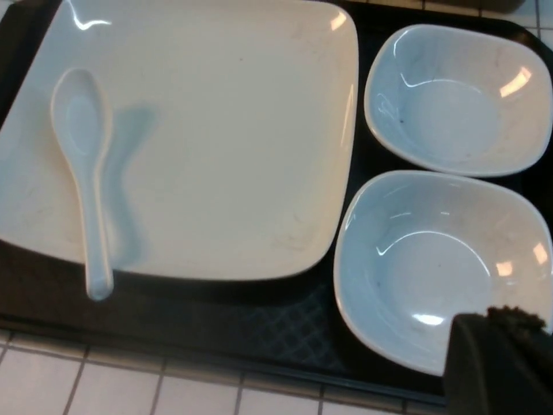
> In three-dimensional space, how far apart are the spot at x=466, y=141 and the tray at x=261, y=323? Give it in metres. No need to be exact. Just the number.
0.20
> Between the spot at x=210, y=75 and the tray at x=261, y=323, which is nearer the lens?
tray at x=261, y=323
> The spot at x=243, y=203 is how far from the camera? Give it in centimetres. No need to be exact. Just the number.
37
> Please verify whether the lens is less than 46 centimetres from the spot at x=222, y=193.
yes
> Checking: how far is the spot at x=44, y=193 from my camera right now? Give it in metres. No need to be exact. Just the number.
0.37
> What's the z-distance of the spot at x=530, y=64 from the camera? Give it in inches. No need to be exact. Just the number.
15
